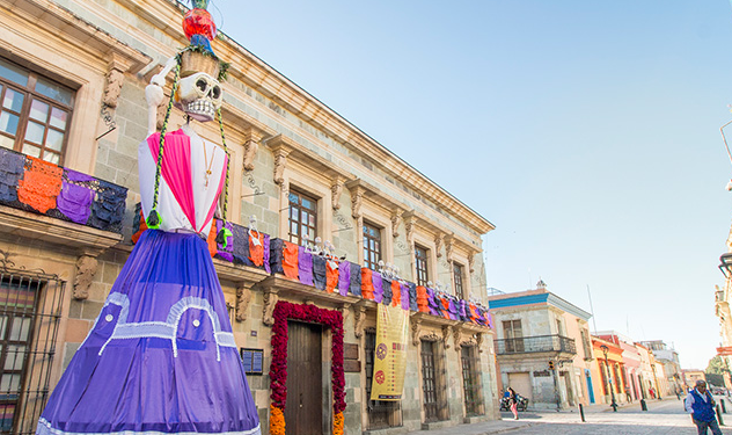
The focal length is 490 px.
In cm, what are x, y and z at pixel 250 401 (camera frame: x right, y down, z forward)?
(-102, 163, 434)

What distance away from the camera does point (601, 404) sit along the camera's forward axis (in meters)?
33.8

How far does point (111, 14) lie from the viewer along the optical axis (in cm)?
864

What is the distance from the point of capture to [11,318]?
21.6 ft

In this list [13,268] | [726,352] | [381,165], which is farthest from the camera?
[726,352]

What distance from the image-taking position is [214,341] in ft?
14.1

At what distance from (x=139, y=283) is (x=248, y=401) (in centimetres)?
140

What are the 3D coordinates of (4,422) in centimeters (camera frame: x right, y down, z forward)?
(-464, 263, 623)

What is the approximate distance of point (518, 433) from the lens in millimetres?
14255

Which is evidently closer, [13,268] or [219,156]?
[219,156]

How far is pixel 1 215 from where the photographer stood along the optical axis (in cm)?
607

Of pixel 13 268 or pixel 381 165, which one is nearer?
pixel 13 268

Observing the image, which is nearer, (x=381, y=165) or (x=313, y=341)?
(x=313, y=341)

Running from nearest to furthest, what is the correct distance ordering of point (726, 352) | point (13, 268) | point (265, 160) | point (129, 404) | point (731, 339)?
1. point (129, 404)
2. point (13, 268)
3. point (265, 160)
4. point (726, 352)
5. point (731, 339)

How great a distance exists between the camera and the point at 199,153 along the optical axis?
5.11 meters

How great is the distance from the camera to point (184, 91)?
5.36 meters

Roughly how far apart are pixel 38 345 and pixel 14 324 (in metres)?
0.42

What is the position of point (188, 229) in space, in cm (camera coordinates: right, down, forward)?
(-175, 11, 480)

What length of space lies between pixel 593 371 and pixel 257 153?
105 ft

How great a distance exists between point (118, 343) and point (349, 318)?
862cm

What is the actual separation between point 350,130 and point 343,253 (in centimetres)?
348

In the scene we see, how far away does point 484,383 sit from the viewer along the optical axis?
1822cm

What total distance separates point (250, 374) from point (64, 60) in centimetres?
631
